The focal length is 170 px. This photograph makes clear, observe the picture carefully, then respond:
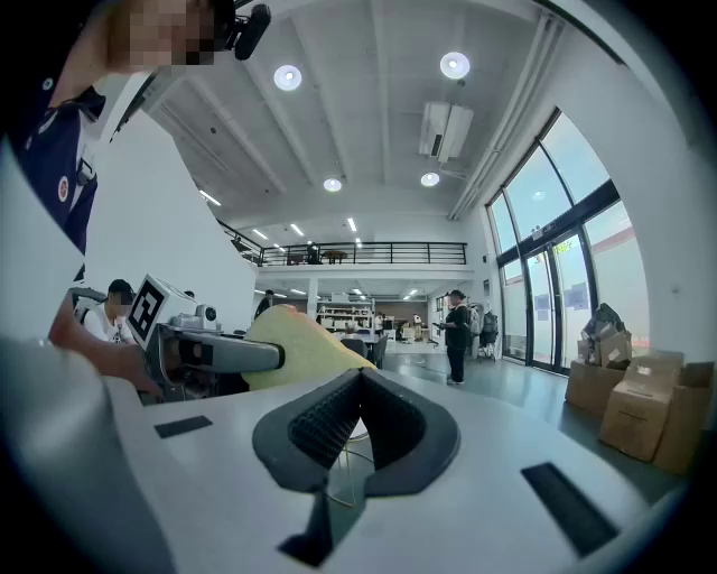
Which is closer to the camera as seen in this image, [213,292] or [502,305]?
[213,292]

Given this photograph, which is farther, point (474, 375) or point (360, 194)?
point (360, 194)

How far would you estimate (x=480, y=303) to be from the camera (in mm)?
4052

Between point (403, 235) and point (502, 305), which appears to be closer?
point (502, 305)

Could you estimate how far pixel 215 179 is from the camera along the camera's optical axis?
4898mm

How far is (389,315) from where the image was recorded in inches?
298.49

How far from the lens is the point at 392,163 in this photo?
187.62 inches

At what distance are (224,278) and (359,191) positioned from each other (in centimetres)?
530.3

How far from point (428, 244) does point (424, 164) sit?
8.852 ft

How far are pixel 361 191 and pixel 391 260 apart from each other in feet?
9.57

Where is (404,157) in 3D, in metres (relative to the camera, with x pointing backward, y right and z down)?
(-4.498, 1.414, -4.055)

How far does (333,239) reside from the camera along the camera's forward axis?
8.42m

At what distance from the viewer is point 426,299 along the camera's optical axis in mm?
7393

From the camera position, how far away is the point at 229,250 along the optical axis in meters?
3.08

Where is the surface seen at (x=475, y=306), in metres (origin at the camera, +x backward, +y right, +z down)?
(-4.059, 3.124, 0.551)

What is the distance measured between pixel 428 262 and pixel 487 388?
399.7cm

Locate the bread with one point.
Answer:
(295, 343)

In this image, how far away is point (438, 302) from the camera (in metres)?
7.14
